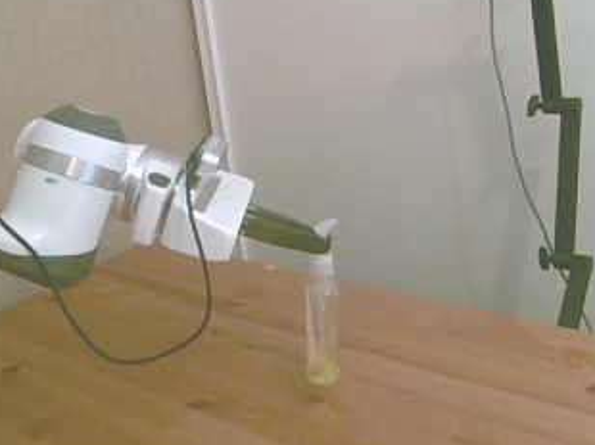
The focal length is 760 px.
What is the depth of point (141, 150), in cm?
82.5
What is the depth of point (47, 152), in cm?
71.5
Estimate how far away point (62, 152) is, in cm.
71.3
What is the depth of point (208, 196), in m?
0.83
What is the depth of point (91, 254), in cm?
74.0
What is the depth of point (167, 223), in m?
0.76
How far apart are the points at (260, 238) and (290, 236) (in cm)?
3.4
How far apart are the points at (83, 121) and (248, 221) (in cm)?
20.8
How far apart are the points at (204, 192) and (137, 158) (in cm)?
8.4
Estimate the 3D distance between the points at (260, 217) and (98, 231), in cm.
18.1
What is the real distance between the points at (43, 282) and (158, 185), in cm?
14.5
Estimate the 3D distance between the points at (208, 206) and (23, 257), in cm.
19.5
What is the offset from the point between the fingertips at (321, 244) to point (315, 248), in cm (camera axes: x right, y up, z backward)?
-0.7, -0.3, 0.8
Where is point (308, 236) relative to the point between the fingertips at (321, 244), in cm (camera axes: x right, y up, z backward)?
-1.6, 1.0, 1.2
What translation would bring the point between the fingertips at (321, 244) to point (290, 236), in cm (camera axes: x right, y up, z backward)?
-3.4, 1.0, 1.4
